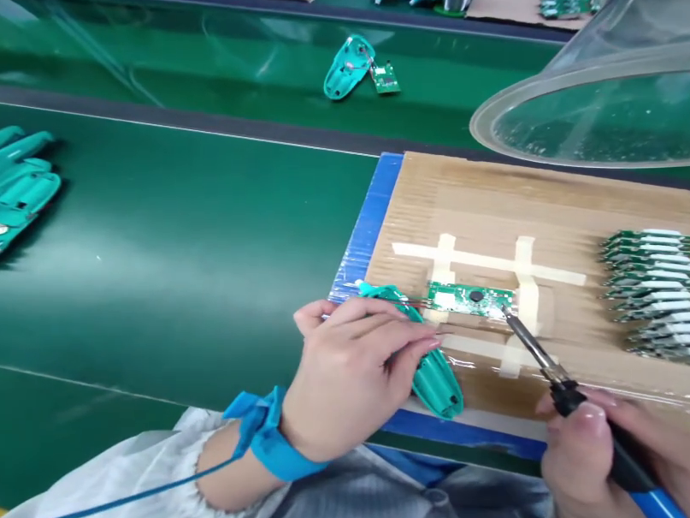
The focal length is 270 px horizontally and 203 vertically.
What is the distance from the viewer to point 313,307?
185mm

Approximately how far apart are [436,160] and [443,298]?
0.201 metres

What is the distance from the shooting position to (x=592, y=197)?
23.5cm

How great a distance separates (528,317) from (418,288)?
0.095 meters

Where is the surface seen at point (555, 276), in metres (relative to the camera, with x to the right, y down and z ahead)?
(0.192, 0.021, 0.218)

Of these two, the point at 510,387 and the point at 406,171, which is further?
the point at 406,171

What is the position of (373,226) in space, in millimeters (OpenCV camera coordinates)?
(30, -45, 274)

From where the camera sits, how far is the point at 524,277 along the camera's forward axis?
0.717 ft

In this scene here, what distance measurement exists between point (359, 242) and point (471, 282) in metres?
0.118

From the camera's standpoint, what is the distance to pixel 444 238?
0.248 meters

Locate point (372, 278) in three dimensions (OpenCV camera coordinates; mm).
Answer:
(26, 25, 246)

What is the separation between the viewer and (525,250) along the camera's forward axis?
0.232 meters

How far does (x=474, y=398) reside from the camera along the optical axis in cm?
19.8

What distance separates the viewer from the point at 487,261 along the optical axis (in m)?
0.233

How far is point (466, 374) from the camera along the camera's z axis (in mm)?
203

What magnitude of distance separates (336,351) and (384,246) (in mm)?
146

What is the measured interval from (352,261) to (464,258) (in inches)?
4.24

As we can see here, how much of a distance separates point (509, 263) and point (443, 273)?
0.217ft

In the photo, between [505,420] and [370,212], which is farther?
[370,212]

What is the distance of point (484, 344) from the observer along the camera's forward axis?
20.8 centimetres

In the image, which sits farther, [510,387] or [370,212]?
[370,212]
